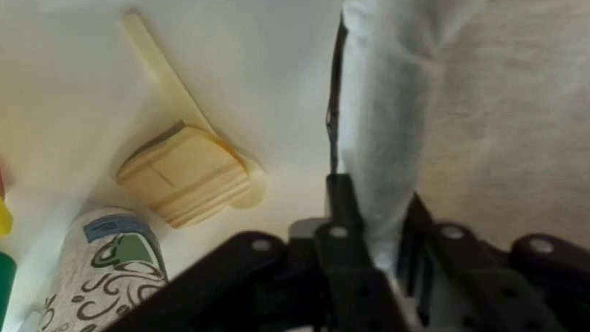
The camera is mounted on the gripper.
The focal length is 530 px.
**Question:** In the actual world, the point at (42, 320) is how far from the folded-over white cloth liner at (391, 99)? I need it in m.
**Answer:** roughly 0.227 m

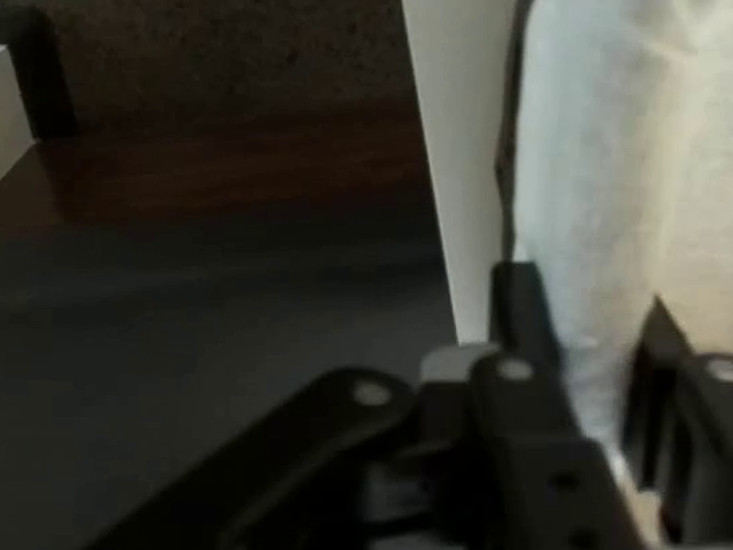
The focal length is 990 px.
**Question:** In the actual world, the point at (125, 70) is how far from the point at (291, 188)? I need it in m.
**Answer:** roughly 0.312 m

